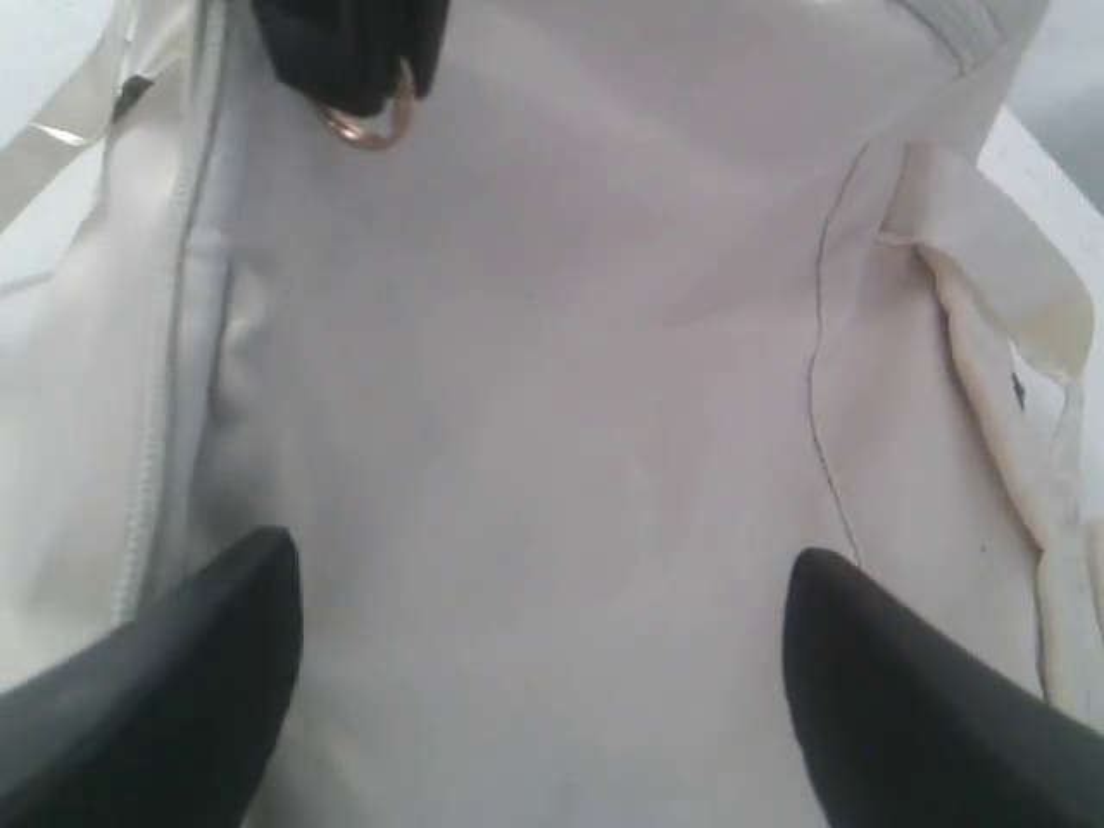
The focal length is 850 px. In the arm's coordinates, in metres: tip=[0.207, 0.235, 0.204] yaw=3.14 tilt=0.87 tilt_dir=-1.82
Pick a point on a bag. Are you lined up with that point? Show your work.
Bag: pixel (558, 582)
Spot straight below the gripper: (404, 703)
Error right in the picture ~ 0.044 m
Error up in the picture ~ 0.036 m
Picture right, in the arm's axes = (cos(yaw), sin(yaw)) = (cos(3.14), sin(3.14)) = (-1.000, 0.002)
Picture up, in the arm's axes = (-sin(yaw), cos(yaw)) = (-0.002, -1.000)
Move = error right * picture right + error up * picture up = 0.044 * (-1.000, 0.002) + 0.036 * (-0.002, -1.000) = (-0.044, -0.036) m
Goal = tip + move = (0.207, 0.235) + (-0.044, -0.036) = (0.163, 0.199) m
Distance to move = sqrt((-0.044)**2 + (-0.036)**2) = 0.057 m
Lined up (within 0.02 m)? 0.057 >= 0.02, so no
